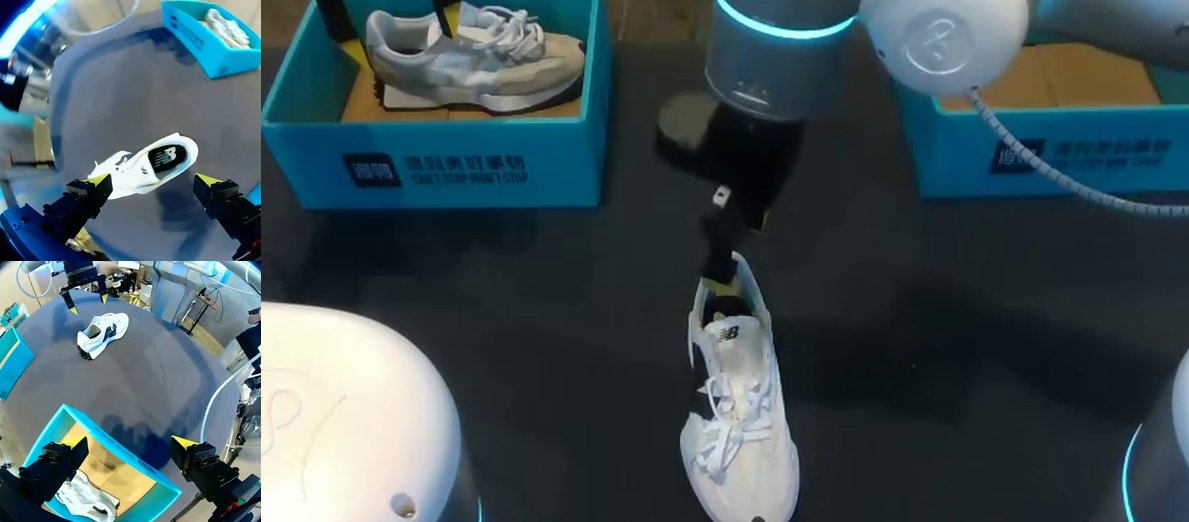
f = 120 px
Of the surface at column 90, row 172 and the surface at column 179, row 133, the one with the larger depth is the surface at column 90, row 172.
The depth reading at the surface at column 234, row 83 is 9.4 in.
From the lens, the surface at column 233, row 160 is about 8.6 in away.
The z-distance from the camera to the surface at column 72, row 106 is 15.6 in.
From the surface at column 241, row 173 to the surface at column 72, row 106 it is 24.5 in.
